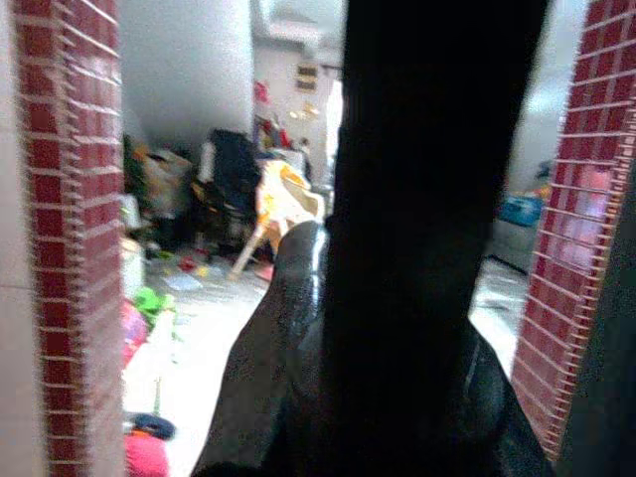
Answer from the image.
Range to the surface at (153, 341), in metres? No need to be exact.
1.04 metres.
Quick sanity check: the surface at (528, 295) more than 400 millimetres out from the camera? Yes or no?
Yes.
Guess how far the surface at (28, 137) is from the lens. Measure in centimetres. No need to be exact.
55 centimetres.
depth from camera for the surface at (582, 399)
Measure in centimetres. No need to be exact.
73 centimetres.
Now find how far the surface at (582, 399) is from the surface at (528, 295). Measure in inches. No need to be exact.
8 inches.
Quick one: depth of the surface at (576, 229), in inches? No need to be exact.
29 inches.
